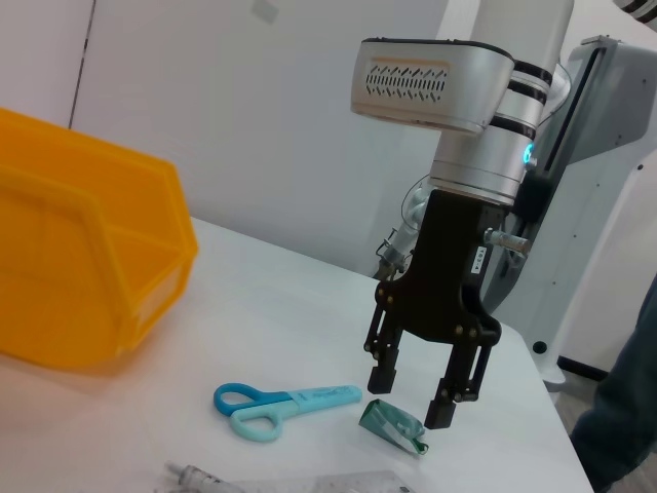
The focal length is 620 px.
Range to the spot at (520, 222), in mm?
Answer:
1972 mm
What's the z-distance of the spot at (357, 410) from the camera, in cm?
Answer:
45.4 cm
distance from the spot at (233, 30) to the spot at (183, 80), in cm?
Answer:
8.6 cm
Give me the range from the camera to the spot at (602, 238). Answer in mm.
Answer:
1874 mm
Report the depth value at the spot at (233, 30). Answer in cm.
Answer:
74.4 cm
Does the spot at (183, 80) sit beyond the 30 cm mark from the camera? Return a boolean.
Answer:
true
